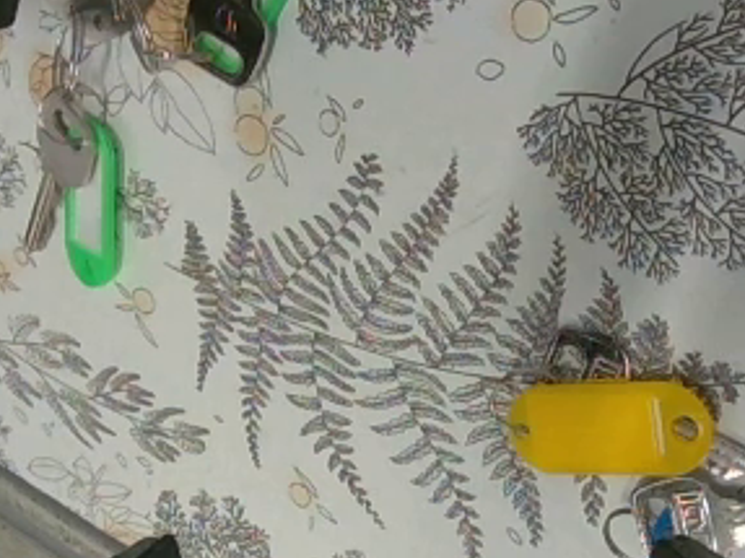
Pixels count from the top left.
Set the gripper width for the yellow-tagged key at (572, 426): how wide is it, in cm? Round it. 2 centimeters
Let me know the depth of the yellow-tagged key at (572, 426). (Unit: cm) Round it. 23 centimeters
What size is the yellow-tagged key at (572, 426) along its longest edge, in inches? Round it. 2 inches
